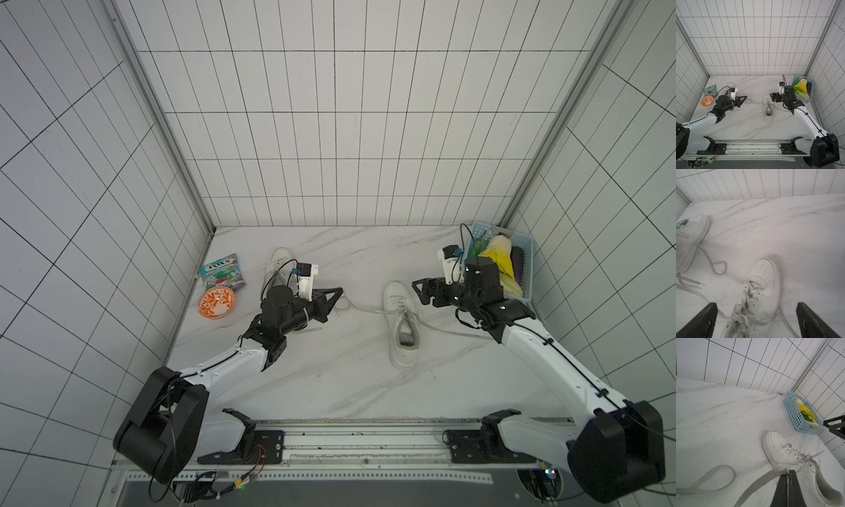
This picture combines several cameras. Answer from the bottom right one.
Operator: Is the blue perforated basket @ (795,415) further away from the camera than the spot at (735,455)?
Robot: yep
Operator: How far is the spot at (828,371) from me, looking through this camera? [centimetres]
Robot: 54.9 cm
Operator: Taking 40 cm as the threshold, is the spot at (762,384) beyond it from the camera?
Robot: yep
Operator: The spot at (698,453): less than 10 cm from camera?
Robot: nope
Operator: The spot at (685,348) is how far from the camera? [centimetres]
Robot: 34.9 cm
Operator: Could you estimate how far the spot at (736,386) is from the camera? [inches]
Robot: 19.7 in
